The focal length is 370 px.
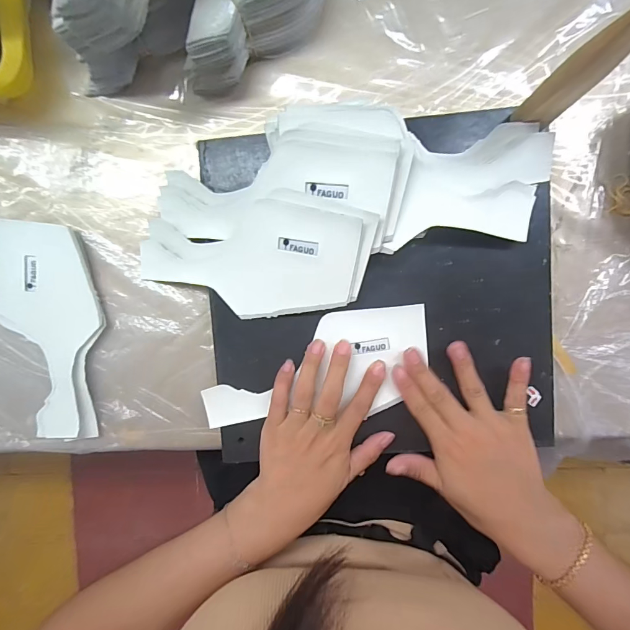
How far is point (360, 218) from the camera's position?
29.0cm

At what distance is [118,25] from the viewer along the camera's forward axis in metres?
0.271

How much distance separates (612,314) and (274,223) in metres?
0.320

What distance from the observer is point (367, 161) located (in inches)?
11.25

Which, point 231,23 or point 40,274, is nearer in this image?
point 231,23

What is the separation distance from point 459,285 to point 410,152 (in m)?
0.122

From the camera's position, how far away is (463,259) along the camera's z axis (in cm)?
32.9

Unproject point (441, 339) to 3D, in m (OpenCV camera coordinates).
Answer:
(0.113, 0.022, 0.332)

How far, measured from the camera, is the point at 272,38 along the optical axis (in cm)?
33.0

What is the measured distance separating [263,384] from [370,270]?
5.70 inches

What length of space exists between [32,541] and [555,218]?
1659 millimetres

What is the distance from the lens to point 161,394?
37.2 cm

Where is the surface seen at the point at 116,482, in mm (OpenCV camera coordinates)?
(-598, 504, 1114)

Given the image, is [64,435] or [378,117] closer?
[378,117]

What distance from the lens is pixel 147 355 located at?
1.211 ft

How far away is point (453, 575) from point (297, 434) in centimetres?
19.0

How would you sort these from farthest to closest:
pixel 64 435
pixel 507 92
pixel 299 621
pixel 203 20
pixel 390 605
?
pixel 64 435, pixel 507 92, pixel 203 20, pixel 390 605, pixel 299 621

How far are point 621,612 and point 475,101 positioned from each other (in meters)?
0.414

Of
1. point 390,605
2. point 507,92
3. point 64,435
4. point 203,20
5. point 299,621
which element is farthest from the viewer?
point 64,435

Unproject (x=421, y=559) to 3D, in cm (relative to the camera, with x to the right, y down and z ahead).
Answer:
(9.5, 21.8, 33.1)

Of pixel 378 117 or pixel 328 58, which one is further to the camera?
pixel 328 58

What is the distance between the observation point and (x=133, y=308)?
37.0 cm

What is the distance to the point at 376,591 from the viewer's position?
232 millimetres
